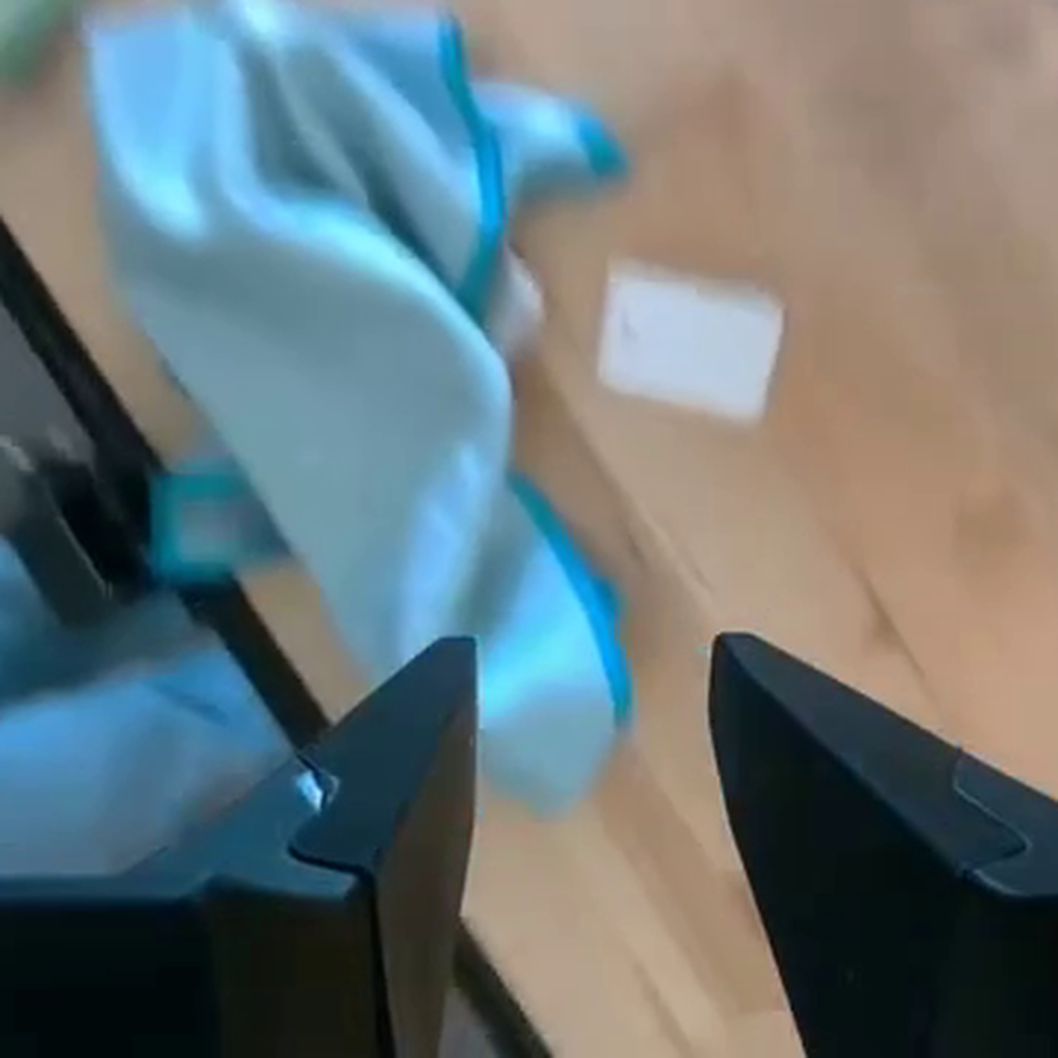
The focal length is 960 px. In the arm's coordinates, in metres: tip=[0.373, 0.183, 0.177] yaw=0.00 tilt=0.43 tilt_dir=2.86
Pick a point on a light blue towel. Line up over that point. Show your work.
Light blue towel: pixel (318, 163)
Going straight down, the gripper lands at: (825, 448)
Error right in the image ~ -0.133 m
Error up in the image ~ 0.078 m
Image right, in the arm's axes = (cos(yaw), sin(yaw)) = (cos(0.00), sin(0.00)) = (1.000, 0.000)
Image up, in the arm's axes = (-sin(yaw), cos(yaw)) = (0.000, 1.000)
Move = error right * image right + error up * image up = -0.133 * (1.000, 0.000) + 0.078 * (0.000, 1.000) = (-0.133, 0.078) m
Target = tip + move = (0.373, 0.183) + (-0.133, 0.078) = (0.240, 0.261) m
Distance to move = sqrt((-0.133)**2 + 0.078**2) = 0.154 m
Lined up before moving (within 0.02 m)? 0.154 >= 0.02, so no
